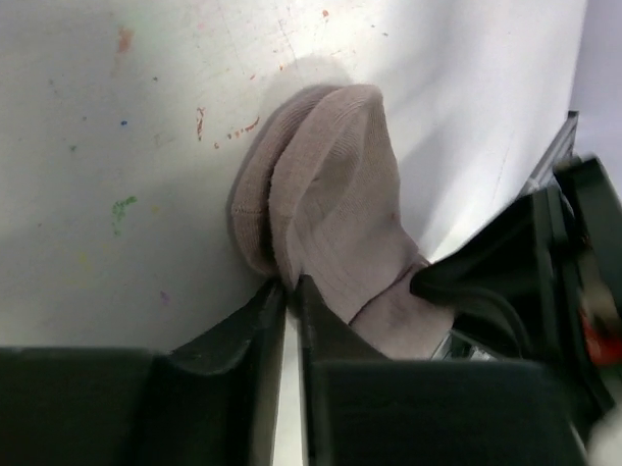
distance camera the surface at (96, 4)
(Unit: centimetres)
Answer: 8.3
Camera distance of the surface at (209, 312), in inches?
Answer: 5.1
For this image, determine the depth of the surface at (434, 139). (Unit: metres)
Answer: 0.226
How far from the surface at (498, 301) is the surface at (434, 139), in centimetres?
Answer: 11.0
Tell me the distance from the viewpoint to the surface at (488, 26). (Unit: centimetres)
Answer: 24.1
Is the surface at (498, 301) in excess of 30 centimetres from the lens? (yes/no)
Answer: no
